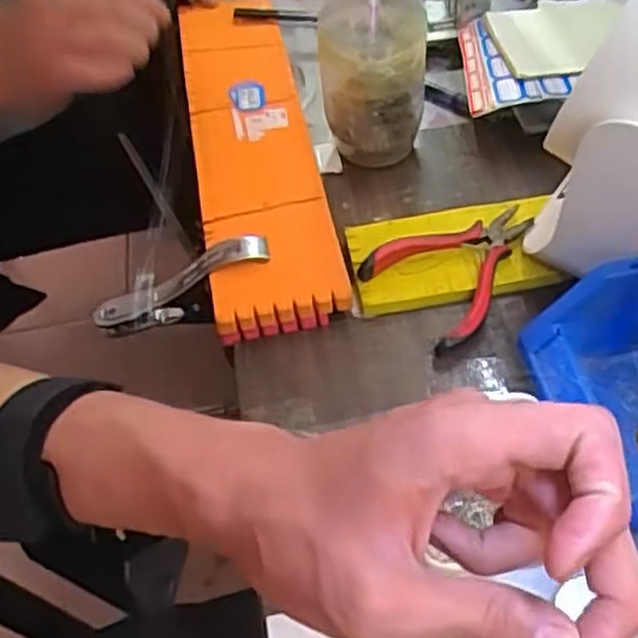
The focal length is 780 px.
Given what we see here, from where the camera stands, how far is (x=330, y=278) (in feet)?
1.572

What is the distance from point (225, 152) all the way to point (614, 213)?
0.924 ft

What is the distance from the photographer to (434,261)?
0.496 meters

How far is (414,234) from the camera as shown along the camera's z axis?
504 mm

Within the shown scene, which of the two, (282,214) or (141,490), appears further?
(282,214)

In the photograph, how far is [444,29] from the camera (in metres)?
0.669

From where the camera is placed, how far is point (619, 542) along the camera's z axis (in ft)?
0.711

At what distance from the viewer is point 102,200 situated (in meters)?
0.888

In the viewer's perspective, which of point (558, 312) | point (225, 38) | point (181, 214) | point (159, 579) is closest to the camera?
point (159, 579)

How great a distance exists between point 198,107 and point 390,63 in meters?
0.169

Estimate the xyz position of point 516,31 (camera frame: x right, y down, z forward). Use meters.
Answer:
(0.175, -0.256, 0.660)

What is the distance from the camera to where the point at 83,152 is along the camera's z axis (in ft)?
2.722

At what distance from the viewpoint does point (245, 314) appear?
47.4 centimetres

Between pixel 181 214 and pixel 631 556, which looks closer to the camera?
pixel 631 556

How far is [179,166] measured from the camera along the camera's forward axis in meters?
0.790

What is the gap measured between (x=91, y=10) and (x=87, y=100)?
0.714ft

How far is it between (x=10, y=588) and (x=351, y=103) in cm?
38.3

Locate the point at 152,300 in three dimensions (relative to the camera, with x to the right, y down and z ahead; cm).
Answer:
(-10.7, -1.3, 52.1)

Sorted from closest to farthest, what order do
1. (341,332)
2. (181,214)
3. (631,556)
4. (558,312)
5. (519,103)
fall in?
(631,556) < (558,312) < (341,332) < (519,103) < (181,214)

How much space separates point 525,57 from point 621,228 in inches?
12.96

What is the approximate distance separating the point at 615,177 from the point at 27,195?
72.4cm

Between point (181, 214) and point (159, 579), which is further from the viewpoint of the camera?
point (181, 214)

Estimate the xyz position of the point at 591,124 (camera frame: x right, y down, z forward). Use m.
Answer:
(0.134, -0.096, 0.365)
